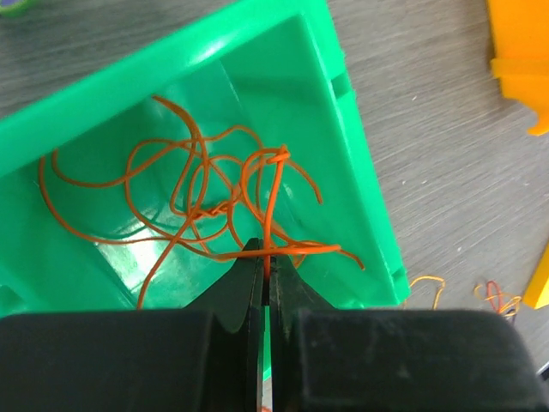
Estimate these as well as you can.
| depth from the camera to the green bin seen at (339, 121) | 12.0 cm |
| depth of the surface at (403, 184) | 26.3 cm |
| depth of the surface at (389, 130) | 24.1 cm |
